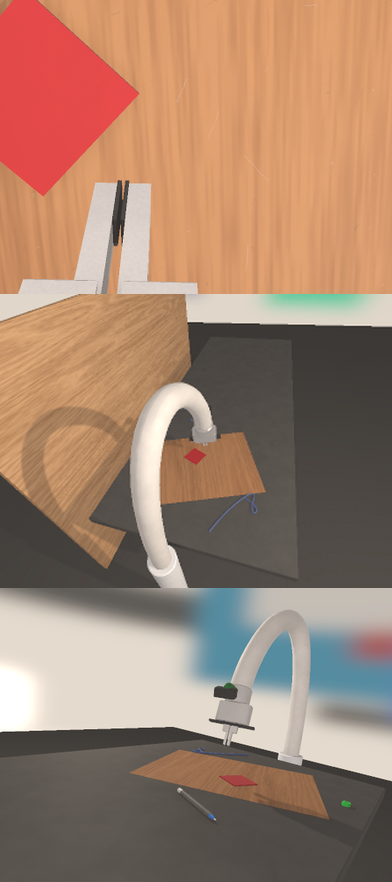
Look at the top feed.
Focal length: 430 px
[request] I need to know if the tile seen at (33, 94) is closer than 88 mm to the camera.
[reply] Nope
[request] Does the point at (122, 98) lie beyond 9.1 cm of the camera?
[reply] Yep
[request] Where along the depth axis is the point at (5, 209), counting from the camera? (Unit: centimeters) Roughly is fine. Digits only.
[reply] 21
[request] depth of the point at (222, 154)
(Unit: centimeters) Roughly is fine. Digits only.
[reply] 22
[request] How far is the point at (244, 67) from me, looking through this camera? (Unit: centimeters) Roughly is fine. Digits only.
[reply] 21
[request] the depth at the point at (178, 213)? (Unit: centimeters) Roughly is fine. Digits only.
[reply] 22
